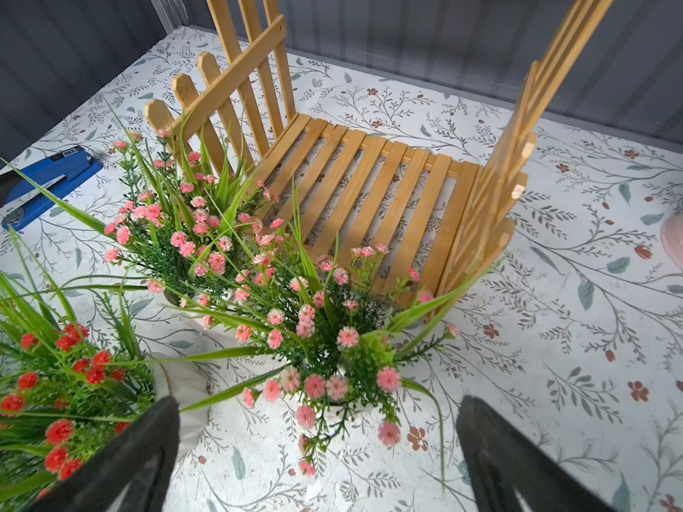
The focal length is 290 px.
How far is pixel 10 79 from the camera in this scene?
1.507ft

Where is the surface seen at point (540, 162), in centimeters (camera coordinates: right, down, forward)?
(27.5, -12.2, 41.6)

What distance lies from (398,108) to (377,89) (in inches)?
2.24

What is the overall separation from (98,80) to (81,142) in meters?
0.205

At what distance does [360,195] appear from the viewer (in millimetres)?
397

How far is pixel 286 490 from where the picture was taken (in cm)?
25.7

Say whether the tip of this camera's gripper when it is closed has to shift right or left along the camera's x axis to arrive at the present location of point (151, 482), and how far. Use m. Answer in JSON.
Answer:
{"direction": "left", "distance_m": 0.044}

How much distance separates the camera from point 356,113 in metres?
0.480

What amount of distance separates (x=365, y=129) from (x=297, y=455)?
1.377 ft

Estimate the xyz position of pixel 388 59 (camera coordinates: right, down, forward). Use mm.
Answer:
(84, -339, 534)

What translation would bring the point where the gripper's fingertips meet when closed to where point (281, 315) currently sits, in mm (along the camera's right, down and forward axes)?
(-31, -18, 70)

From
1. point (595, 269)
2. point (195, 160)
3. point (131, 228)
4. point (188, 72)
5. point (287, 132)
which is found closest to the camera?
point (131, 228)

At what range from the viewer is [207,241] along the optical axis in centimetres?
21.2

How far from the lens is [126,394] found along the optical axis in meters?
0.183

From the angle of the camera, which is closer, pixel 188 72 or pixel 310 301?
pixel 310 301

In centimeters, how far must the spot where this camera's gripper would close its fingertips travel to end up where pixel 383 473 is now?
21.6

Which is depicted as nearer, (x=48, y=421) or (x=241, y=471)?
(x=48, y=421)

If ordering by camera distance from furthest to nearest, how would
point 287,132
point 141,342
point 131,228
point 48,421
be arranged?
point 287,132, point 141,342, point 131,228, point 48,421

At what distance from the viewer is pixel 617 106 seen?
1.455ft

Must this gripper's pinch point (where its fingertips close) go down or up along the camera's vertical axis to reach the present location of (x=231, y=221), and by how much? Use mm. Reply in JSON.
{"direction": "up", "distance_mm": 74}

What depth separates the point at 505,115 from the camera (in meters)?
0.464

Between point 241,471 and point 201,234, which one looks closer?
point 201,234

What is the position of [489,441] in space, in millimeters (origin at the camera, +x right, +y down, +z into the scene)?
(45, 52, 90)

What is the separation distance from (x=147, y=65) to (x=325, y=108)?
1.339 ft

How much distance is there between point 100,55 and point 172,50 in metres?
0.143

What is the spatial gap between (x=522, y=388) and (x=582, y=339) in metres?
0.084

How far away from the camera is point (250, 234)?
22.3cm
